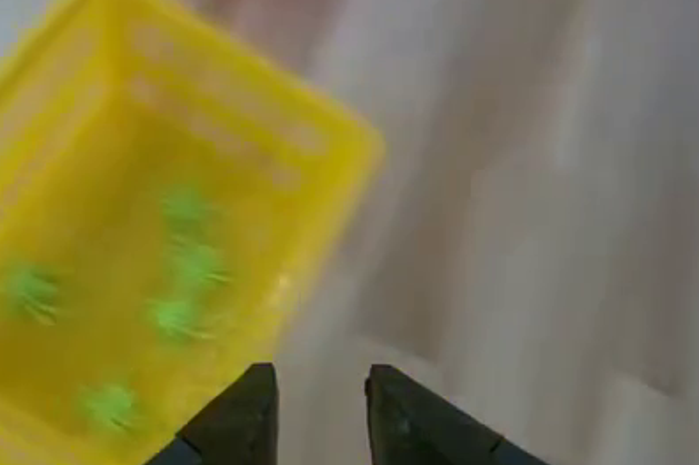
Question: Give me the depth of the green spider at (30,283). Measure in centimeters.
Answer: 20.8 centimetres

Question: width of the green spider at (30,283), in centimeters?
Answer: 2.1 centimetres

